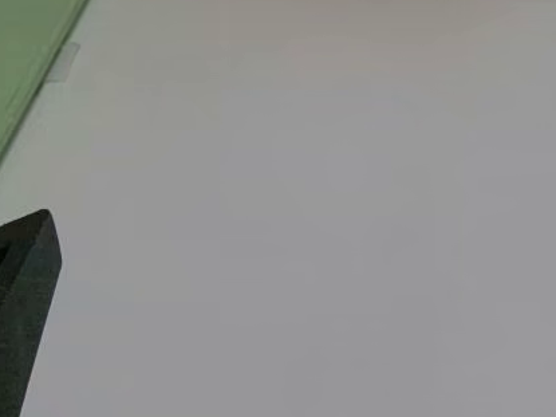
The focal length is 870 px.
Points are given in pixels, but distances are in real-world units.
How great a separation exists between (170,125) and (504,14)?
181mm

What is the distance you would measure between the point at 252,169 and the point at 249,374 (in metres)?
0.09

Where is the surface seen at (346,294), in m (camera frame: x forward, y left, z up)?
(0.257, -0.021, -0.026)

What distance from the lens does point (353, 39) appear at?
380mm

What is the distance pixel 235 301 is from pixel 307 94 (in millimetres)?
118

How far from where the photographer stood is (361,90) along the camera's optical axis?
13.72 inches

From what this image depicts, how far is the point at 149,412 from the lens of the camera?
221 millimetres

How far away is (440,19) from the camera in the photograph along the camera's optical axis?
0.40 metres

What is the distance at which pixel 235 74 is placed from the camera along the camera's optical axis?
35.2 cm

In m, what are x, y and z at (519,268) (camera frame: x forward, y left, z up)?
(0.271, -0.076, -0.019)

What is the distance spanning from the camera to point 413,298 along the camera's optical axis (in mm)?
258

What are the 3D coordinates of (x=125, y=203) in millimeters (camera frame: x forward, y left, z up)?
(286, 49, 1)

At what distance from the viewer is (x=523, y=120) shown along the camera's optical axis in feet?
1.11

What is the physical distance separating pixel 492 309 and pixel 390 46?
0.518 feet

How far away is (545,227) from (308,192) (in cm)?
8.0

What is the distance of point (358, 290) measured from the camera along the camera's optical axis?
260 mm

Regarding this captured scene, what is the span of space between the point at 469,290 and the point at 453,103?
0.351 ft

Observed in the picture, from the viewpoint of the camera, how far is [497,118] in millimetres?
339
